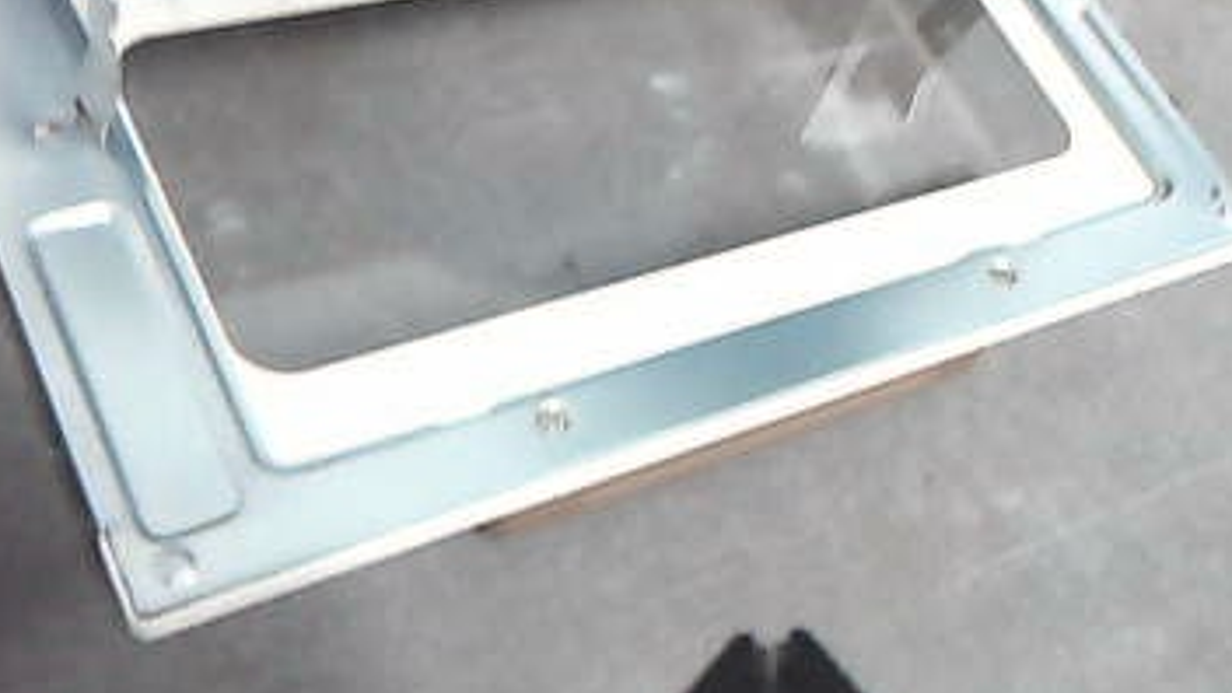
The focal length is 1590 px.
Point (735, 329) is 0.040 meters above the work surface.
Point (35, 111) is 0.040 meters above the work surface.
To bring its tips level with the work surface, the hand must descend 0.211 meters.
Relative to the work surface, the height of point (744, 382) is 0.041 meters.
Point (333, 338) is 0.000 meters above the work surface.
